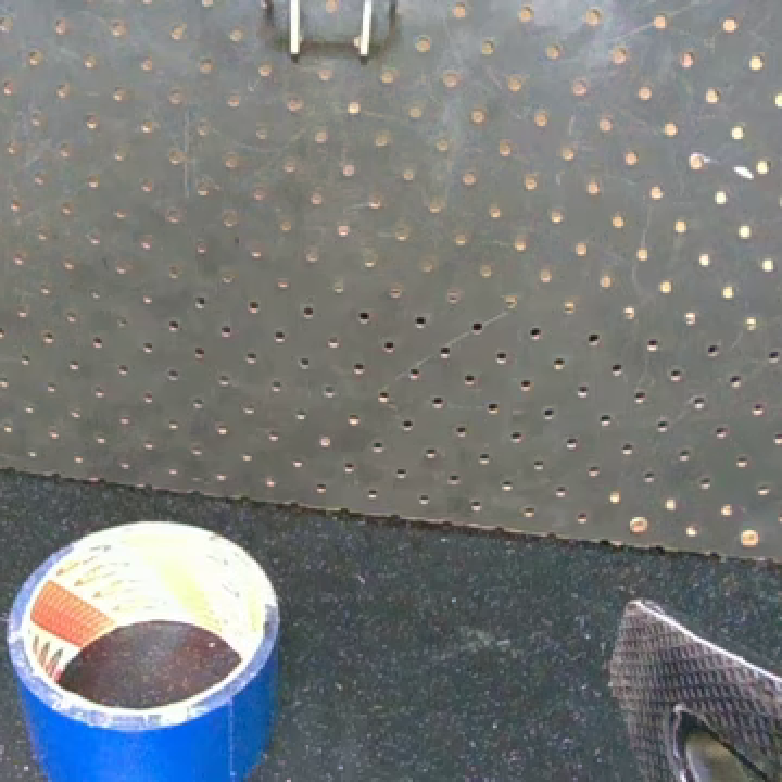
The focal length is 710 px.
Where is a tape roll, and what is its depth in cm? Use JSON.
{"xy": [153, 572], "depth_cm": 28.2}
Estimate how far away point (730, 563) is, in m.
0.348
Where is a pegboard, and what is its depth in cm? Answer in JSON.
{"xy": [531, 272], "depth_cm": 31.3}
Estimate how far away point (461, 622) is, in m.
0.310
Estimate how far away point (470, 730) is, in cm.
26.2
